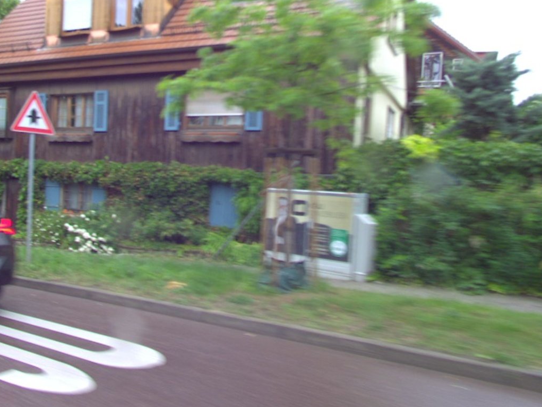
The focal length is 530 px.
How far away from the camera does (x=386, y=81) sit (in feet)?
23.2

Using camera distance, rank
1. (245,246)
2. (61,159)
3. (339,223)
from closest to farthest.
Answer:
(339,223) → (245,246) → (61,159)

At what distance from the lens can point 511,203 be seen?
942cm

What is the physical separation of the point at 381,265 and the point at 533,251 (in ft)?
7.43

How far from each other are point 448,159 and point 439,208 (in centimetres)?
235

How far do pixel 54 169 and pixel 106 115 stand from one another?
222 centimetres

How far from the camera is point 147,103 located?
14092mm

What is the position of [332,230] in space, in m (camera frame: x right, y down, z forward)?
(1.06, 0.46, 9.85)

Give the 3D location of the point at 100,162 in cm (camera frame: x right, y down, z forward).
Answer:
(-489, -115, 1466)

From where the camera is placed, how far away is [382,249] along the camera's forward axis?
10039mm

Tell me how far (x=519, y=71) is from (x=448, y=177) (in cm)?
366

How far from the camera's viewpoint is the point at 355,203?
31.6 ft

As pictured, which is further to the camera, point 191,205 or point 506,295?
point 191,205

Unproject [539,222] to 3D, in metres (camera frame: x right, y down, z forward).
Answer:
(4.27, 0.29, 9.56)

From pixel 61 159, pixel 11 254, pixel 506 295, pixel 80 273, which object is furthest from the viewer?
pixel 61 159

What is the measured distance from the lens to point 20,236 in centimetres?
554

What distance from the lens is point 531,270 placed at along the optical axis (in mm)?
9273

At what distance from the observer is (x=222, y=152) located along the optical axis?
13.4 meters

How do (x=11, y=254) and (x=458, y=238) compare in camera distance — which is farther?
(x=458, y=238)

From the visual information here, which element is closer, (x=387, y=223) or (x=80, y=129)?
(x=387, y=223)

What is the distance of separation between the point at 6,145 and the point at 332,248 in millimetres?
11559

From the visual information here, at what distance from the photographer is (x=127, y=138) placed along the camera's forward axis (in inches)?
564

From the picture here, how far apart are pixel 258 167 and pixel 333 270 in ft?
13.4
